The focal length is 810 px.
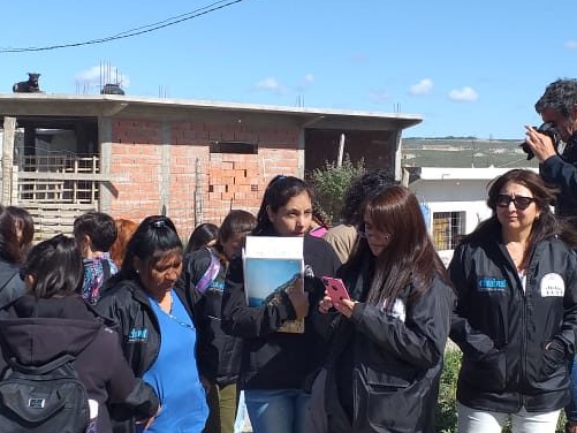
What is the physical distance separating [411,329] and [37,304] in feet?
4.59

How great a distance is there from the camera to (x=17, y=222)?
4159mm

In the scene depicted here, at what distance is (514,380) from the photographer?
131 inches

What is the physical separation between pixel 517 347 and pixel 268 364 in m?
1.06

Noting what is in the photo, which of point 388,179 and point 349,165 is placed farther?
point 349,165

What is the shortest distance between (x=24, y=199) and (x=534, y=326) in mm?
14916

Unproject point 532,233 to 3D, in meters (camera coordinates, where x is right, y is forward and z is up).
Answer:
(1.08, 3.54, -0.07)

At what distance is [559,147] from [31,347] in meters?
3.47

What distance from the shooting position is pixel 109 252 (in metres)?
4.74

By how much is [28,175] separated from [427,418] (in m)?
14.4

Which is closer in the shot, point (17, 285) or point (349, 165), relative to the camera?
point (17, 285)

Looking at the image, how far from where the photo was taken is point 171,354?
346 centimetres

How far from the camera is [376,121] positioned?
20.7 m

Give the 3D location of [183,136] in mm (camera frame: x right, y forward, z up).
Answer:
(-2310, 17852, 1766)

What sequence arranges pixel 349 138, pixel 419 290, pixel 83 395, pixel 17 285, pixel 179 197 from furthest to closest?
pixel 349 138, pixel 179 197, pixel 17 285, pixel 419 290, pixel 83 395

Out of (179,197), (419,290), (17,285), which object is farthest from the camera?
(179,197)

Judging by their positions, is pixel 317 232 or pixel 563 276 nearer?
pixel 563 276

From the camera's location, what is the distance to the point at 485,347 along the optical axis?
3357mm

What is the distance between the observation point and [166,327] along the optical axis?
343 centimetres

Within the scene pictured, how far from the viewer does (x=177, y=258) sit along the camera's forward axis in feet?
11.3

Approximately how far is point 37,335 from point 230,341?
4.81ft

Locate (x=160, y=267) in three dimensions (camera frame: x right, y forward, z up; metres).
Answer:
(-0.54, 3.40, -0.22)

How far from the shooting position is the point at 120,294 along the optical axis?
3.37 m
